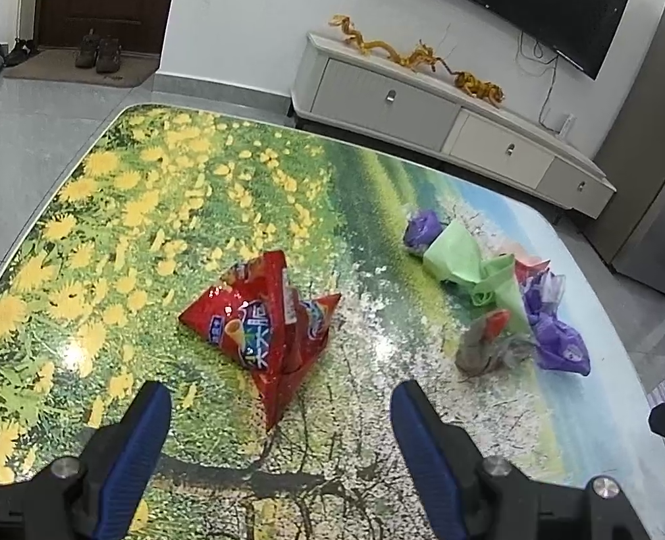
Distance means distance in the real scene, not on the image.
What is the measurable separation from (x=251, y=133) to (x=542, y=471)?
41.2cm

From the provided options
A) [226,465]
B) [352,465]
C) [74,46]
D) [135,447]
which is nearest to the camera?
[135,447]

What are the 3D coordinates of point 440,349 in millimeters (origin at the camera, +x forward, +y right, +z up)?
(271, 76, -54)

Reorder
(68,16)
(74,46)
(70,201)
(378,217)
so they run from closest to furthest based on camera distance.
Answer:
(70,201), (378,217), (68,16), (74,46)

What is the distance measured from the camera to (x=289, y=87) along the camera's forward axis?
1.669 meters

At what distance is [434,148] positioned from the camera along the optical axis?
1649 mm

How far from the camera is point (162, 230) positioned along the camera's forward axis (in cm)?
26.1

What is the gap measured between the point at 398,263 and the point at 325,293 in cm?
8.2

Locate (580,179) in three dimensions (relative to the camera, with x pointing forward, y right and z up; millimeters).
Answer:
(1834, 1340, 481)

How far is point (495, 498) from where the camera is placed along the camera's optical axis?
0.066m

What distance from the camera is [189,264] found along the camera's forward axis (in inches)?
9.79

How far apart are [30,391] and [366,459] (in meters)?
0.173

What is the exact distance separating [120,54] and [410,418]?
7.246 feet

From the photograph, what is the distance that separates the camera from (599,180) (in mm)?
1854

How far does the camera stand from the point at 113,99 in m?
1.406

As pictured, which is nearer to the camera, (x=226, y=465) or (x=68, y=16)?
(x=226, y=465)

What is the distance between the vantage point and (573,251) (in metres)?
1.882

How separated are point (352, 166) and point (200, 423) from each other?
32.8 cm

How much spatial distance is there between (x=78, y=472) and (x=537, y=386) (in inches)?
12.09

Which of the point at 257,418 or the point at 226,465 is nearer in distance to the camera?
the point at 226,465

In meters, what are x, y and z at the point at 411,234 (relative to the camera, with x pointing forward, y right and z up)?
(0.322, 0.064, 0.028)

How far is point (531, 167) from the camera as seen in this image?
176.3cm
